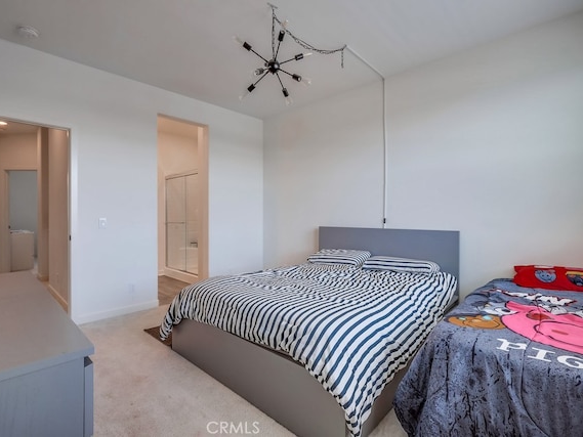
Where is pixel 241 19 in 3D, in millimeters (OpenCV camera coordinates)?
(-415, -1635, 2497)

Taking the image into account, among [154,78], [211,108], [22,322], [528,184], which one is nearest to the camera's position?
[22,322]

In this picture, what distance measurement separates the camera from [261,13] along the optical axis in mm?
2424

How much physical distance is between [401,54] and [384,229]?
1.87m

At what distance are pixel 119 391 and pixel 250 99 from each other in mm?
3607

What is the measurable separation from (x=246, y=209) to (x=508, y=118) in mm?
3446

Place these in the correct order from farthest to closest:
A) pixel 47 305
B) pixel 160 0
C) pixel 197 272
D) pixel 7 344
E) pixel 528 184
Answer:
pixel 197 272, pixel 528 184, pixel 160 0, pixel 47 305, pixel 7 344

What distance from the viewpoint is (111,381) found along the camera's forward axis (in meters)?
2.13

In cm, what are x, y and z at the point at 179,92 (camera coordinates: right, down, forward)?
(-146, -164, 393)

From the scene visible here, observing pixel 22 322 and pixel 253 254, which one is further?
pixel 253 254

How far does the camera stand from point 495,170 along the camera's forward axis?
295 cm

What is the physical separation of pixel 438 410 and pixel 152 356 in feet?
7.14

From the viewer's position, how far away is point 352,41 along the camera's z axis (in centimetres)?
285

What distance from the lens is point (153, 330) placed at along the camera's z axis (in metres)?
3.07

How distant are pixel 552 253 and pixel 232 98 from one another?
12.8ft

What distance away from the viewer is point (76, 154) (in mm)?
3142

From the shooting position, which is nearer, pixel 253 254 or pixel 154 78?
pixel 154 78

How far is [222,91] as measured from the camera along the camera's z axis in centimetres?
390

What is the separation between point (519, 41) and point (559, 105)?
694 mm

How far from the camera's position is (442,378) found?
1.40m

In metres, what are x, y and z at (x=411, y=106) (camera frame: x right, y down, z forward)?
(1.34, -1.25, 3.48)

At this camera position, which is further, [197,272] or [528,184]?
[197,272]

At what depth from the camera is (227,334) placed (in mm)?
2115
